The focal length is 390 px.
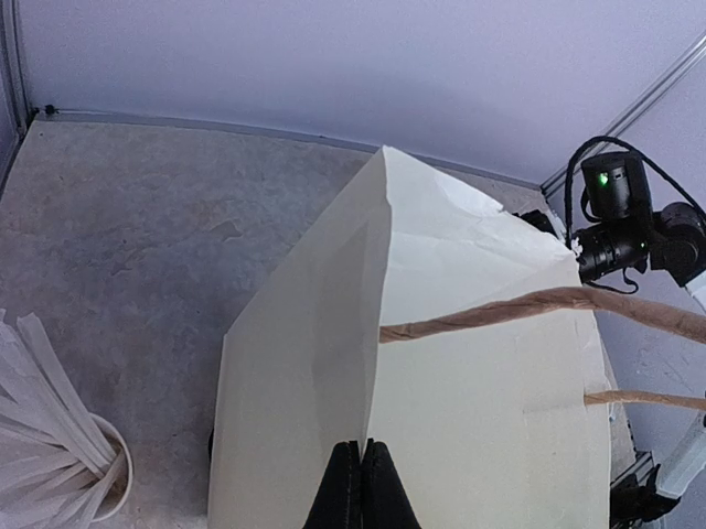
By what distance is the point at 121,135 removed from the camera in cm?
49.2

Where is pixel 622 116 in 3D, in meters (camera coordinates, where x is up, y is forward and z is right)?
(0.359, 0.736, 0.646)

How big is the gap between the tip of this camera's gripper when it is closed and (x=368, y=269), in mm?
53

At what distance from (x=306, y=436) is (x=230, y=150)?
529 millimetres

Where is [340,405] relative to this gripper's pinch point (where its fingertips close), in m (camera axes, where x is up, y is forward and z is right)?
(0.011, 0.011, -0.005)

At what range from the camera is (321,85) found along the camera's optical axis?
22.40 inches

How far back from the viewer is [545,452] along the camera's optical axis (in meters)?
0.221

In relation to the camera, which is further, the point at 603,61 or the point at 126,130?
the point at 603,61

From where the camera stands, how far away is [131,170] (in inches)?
18.64

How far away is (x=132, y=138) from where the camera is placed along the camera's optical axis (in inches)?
19.59

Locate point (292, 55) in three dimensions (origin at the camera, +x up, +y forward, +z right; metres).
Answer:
(0.305, 0.507, -0.089)

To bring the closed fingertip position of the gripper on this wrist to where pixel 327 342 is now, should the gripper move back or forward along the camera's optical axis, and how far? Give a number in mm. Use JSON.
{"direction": "forward", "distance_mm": 30}

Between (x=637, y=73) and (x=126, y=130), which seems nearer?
(x=126, y=130)

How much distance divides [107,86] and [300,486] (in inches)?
23.84

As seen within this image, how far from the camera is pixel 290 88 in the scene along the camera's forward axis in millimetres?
564

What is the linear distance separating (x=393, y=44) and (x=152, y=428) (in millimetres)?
595

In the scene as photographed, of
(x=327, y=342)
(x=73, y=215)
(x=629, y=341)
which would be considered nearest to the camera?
(x=327, y=342)

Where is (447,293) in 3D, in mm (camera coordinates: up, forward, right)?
(-16, 214, 52)

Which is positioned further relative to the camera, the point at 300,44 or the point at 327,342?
the point at 300,44

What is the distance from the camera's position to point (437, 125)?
0.703 metres

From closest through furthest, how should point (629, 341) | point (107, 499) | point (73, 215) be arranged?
point (107, 499) → point (73, 215) → point (629, 341)

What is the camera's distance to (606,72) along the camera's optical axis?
23.93 inches

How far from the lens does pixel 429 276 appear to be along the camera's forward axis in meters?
0.208

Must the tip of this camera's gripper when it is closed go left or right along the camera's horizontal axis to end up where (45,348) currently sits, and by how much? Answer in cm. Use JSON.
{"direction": "left", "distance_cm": 19.4}

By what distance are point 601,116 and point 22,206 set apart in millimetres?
1107

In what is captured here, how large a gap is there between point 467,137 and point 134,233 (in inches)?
25.01

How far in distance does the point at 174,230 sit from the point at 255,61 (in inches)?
10.58
